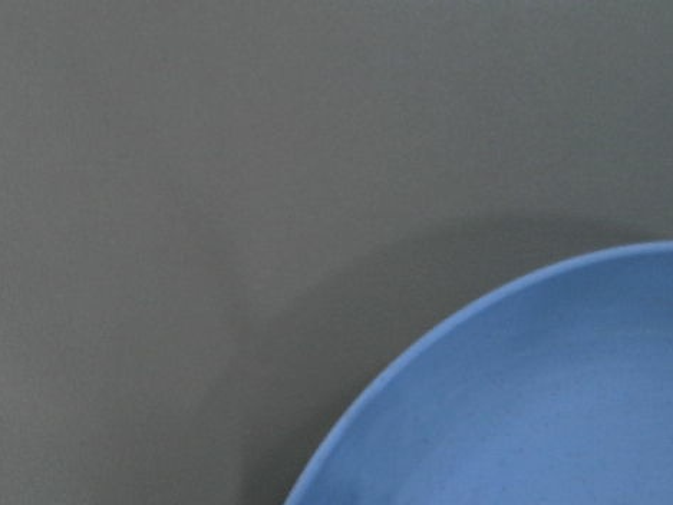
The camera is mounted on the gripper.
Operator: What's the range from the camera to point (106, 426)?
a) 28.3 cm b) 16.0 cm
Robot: b)
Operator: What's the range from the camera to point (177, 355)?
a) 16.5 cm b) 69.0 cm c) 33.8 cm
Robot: a)
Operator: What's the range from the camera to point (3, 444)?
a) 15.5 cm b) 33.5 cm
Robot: a)
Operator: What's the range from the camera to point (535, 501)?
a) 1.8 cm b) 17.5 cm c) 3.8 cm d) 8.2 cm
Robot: b)
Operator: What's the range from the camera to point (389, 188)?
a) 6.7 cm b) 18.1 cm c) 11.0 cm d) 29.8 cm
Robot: b)
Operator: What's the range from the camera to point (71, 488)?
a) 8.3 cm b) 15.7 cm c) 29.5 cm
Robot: b)
